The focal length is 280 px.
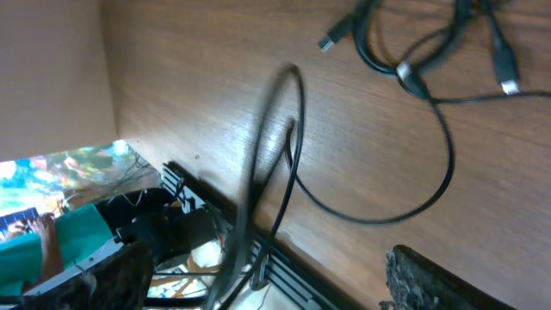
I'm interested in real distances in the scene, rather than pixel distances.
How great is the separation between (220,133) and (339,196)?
0.233 m

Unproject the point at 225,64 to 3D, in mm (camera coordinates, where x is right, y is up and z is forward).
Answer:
(-72, 135, 417)

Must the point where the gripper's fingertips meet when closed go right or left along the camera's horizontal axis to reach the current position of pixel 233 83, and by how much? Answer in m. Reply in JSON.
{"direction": "left", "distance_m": 0.058}

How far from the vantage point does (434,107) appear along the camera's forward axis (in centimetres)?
23.4

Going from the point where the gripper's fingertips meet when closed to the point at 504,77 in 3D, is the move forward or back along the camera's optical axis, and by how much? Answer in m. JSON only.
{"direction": "forward", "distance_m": 0.098}

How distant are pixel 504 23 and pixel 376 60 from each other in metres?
0.093

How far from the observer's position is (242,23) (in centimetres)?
37.0

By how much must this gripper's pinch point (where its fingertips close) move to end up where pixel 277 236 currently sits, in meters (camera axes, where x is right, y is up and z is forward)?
(0.007, -0.090, 0.332)

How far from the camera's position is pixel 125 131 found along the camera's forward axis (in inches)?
31.96

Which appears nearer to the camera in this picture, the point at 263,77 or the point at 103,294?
the point at 103,294

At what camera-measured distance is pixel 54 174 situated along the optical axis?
2211mm

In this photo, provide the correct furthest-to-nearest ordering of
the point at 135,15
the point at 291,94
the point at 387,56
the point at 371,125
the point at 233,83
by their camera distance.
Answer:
the point at 135,15
the point at 233,83
the point at 291,94
the point at 371,125
the point at 387,56

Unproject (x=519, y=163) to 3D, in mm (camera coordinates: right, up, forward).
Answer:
(181, -6, 204)

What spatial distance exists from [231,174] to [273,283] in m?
0.186

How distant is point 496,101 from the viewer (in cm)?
20.4

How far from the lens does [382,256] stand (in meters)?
0.305

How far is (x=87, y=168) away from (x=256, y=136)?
2496 mm

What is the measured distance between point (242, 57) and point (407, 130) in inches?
9.41

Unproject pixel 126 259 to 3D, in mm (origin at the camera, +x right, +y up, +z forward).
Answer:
(-41, -29, 78)

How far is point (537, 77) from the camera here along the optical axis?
187 mm

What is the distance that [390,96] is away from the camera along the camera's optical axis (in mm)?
258

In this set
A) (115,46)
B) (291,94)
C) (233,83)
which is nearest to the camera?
(291,94)

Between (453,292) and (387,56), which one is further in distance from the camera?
(387,56)

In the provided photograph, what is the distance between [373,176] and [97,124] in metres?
0.828

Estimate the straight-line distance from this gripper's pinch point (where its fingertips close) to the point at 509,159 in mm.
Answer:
212

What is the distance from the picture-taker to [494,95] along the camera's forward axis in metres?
0.204

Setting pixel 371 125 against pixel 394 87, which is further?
pixel 371 125
